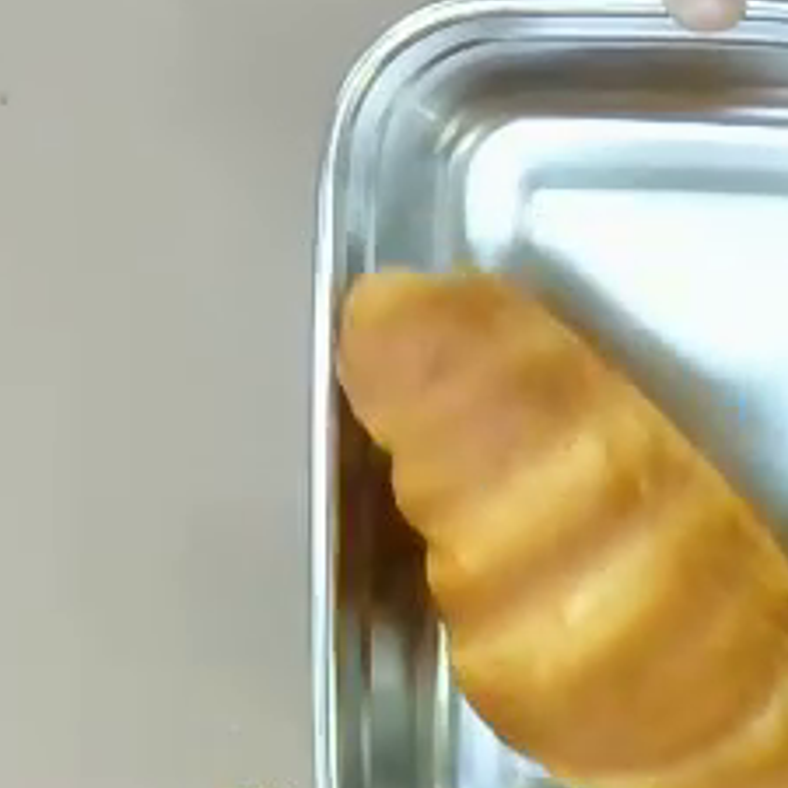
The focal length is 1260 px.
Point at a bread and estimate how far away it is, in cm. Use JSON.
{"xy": [635, 632], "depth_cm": 19.7}
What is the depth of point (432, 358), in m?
0.198
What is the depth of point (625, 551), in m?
0.197
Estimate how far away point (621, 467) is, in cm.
19.8
